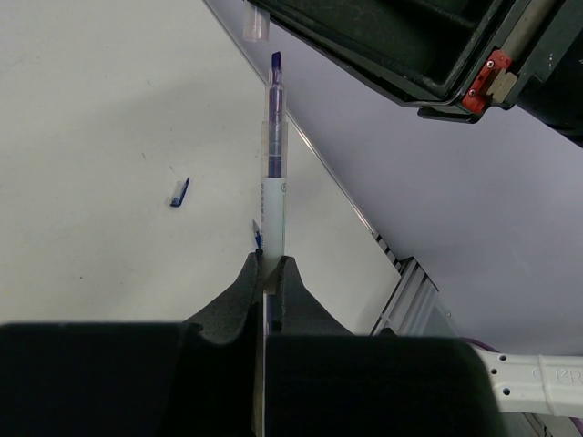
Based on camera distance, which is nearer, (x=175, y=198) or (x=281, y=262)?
(x=281, y=262)

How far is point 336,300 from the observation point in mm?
548

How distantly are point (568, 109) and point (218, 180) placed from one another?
41.1cm

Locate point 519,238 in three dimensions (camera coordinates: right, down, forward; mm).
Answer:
(386, 29, 594)

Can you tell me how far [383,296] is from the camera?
0.624m

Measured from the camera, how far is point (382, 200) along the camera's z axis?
0.697 meters

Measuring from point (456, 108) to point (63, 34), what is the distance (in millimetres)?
492

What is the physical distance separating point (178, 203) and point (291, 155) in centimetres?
24.1

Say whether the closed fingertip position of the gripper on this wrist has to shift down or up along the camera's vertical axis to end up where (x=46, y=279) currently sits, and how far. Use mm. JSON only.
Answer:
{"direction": "down", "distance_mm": 37}

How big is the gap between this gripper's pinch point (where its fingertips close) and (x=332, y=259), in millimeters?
438

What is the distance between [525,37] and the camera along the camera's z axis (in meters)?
0.113

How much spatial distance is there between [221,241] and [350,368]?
0.439 metres

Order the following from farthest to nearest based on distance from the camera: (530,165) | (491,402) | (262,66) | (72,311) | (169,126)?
(262,66) > (530,165) > (169,126) > (72,311) > (491,402)

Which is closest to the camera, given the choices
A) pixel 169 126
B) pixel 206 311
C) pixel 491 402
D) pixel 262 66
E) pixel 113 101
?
pixel 491 402

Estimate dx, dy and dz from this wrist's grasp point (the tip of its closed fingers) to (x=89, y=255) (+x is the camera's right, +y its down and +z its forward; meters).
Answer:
(-0.197, 0.017, 0.208)

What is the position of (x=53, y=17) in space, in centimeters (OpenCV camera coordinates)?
(-29.0, -24.9, 43.2)

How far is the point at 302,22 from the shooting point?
12.6 cm

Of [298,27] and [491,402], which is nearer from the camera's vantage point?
[491,402]

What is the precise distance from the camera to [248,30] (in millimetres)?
134

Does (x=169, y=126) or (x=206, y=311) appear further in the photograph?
(x=169, y=126)

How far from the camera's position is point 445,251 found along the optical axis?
2.226 feet

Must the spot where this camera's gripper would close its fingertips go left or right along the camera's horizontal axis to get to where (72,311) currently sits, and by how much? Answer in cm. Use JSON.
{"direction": "left", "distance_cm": 19.8}

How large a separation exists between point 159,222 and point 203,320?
0.363m

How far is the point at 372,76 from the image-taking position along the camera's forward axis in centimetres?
14.9

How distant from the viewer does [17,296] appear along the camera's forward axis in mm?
309

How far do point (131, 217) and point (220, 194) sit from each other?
4.97 inches

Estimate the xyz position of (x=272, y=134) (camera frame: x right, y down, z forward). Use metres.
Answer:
(-0.007, -0.033, 0.135)
